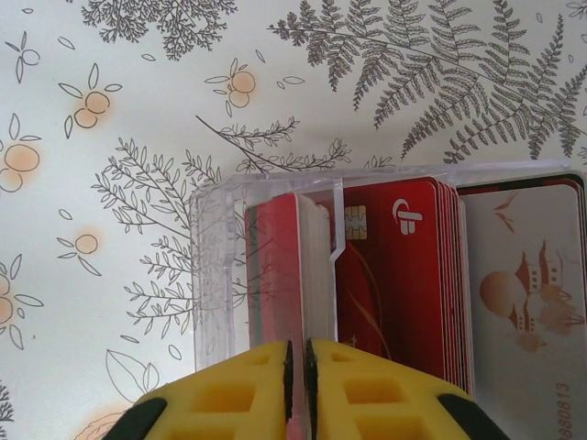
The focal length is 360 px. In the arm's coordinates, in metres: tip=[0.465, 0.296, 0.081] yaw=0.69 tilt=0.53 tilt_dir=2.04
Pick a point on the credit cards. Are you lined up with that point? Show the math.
Credit cards: at (404, 275)
Spot straight below the gripper: (300, 356)
Gap right in the picture ≈ 0.030 m
Gap up in the picture ≈ 0.019 m
Picture right, in the arm's axes = (cos(yaw), sin(yaw)) = (cos(0.69), sin(0.69)) = (0.771, 0.637)
Picture up, in the arm's axes = (-sin(yaw), cos(yaw)) = (-0.637, 0.771)
Move = gap right × picture right + gap up × picture up = 0.030 × (0.771, 0.637) + 0.019 × (-0.637, 0.771) = (0.011, 0.034) m
New position = tip + move = (0.465, 0.296) + (0.011, 0.034) = (0.476, 0.330) m
Length of the move = √(0.011² + 0.034²) = 0.036 m
Lined up (within 0.02 m)? 0.036 ≥ 0.02, so no
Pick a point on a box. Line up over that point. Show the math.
Box: at (220, 275)
Spot straight below the gripper: (300, 356)
Gap right in the picture ≈ -0.025 m
Gap up in the picture ≈ 0.017 m
Picture right, in the arm's axes = (cos(yaw), sin(yaw)) = (cos(0.69), sin(0.69)) = (0.771, 0.637)
Picture up, in the arm's axes = (-sin(yaw), cos(yaw)) = (-0.637, 0.771)
Move = gap right × picture right + gap up × picture up = -0.025 × (0.771, 0.637) + 0.017 × (-0.637, 0.771) = (-0.030, -0.003) m
New position = tip + move = (0.465, 0.296) + (-0.030, -0.003) = (0.435, 0.293) m
Length of the move = √((-0.030)² + (-0.003)²) = 0.030 m
Lined up already (within 0.02 m)? 0.030 ≥ 0.02, so no
